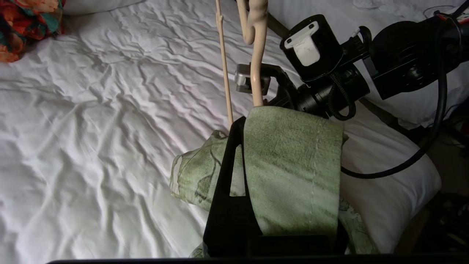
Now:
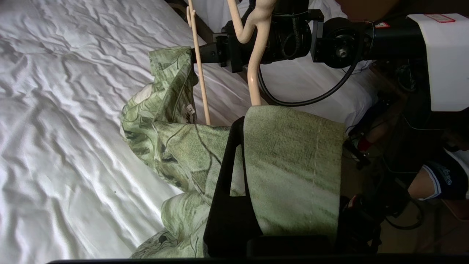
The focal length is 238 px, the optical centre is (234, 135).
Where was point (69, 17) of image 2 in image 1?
[141, 24]
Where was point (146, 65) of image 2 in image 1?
[211, 59]
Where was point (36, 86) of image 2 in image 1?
[119, 91]
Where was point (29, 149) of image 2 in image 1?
[117, 149]
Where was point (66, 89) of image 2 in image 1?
[143, 91]
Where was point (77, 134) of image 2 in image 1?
[155, 134]
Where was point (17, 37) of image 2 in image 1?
[103, 50]
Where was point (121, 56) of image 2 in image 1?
[188, 54]
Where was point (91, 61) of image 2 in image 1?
[161, 62]
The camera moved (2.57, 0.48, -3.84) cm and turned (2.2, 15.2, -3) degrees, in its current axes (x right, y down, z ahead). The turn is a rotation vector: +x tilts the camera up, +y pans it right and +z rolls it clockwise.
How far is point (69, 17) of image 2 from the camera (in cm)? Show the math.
Same point in image 1: (141, 24)
Lens distortion: small
Without the rotation = (141, 24) rotated by (-2.2, -15.2, 3) degrees = (68, 12)
Parallax in y = 12 − 17 = -5 px, too small to triangulate
Estimated depth ≈ 71.0 cm
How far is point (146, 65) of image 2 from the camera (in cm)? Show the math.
Same point in image 1: (211, 59)
Lens distortion: small
Without the rotation = (211, 59) rotated by (-2.2, -15.2, 3) degrees = (149, 62)
Parallax in x = 149 − 146 = 3 px, too small to triangulate
Estimated depth ≈ 70.8 cm
